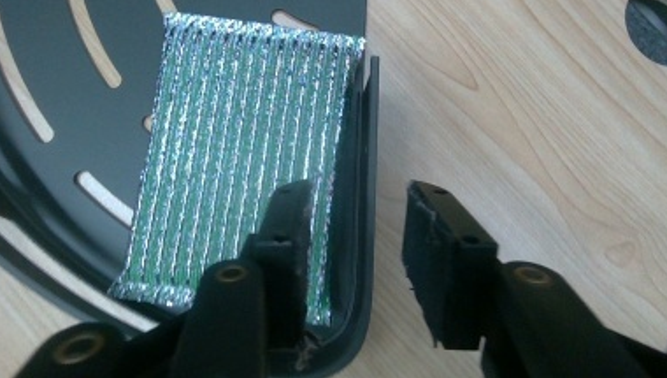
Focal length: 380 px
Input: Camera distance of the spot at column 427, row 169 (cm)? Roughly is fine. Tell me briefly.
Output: Depth: 19 cm.
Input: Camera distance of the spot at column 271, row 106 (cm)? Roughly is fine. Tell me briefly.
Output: Depth: 14 cm.
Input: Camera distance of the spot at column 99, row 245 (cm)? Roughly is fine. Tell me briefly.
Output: Depth: 17 cm.
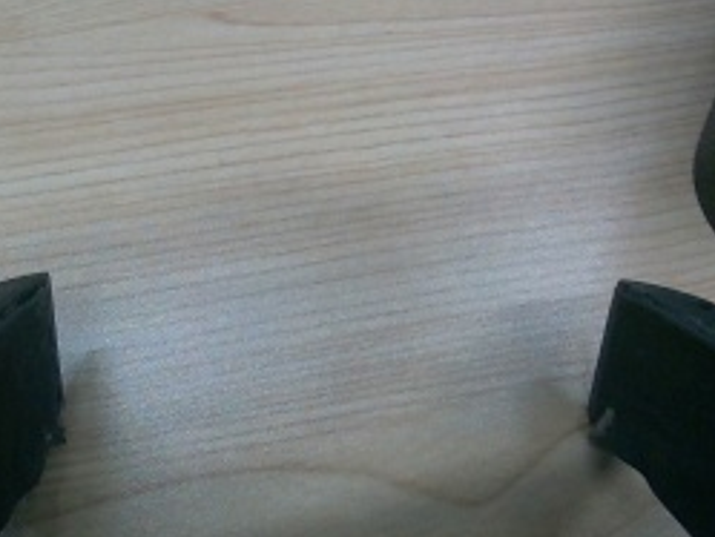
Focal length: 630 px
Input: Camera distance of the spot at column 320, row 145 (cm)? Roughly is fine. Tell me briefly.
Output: Depth: 16 cm.
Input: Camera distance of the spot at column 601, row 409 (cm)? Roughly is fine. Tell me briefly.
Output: Depth: 11 cm.
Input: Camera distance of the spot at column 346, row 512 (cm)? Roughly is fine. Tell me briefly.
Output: Depth: 12 cm.
